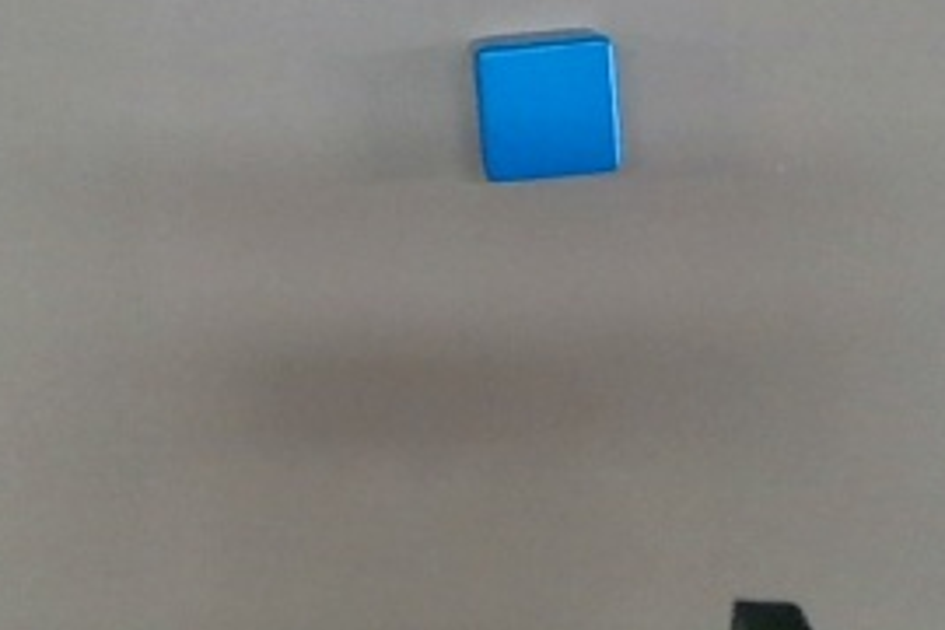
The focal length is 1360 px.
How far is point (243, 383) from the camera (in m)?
0.556
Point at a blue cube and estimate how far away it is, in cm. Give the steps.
Pixel: (551, 78)
Edge pixels: (541, 32), (554, 175)
Size in the image = √((554 − 541)² + (175 − 32)²) = 144 px
True size ≈ 5.2 cm
Distance from the camera = focal length × true size ÷ size in the image = 1360 × 5.2 ÷ 144 = 49.1 cm
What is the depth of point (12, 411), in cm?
55.7
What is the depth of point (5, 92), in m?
0.537
